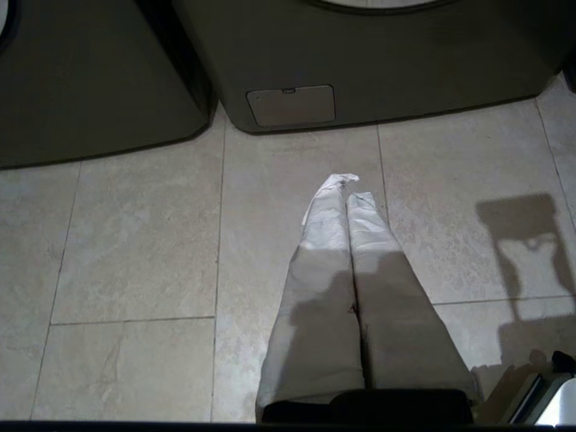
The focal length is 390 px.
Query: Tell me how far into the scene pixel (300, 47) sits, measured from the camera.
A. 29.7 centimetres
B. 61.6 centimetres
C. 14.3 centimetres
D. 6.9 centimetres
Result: B
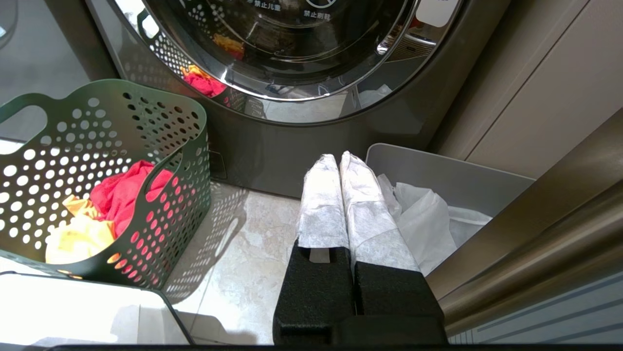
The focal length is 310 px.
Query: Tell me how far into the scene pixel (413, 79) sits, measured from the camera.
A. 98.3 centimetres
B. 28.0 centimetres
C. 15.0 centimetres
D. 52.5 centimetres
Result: D
